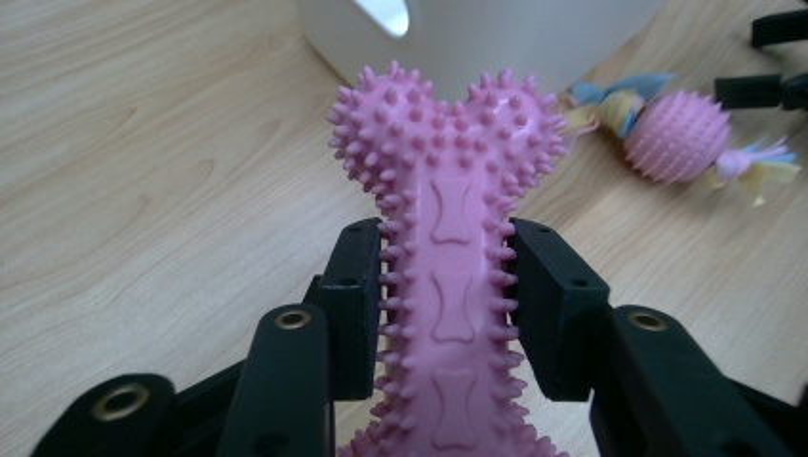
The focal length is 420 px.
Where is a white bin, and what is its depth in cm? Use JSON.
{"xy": [496, 39], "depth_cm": 17.3}
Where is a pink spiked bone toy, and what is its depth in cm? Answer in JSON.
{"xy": [448, 218], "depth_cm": 8.6}
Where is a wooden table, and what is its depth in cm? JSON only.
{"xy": [143, 143], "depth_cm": 25.8}
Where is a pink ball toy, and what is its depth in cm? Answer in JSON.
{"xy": [677, 134], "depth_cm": 24.7}
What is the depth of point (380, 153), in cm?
9.3
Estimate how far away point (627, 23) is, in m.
0.285
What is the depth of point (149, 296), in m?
0.224
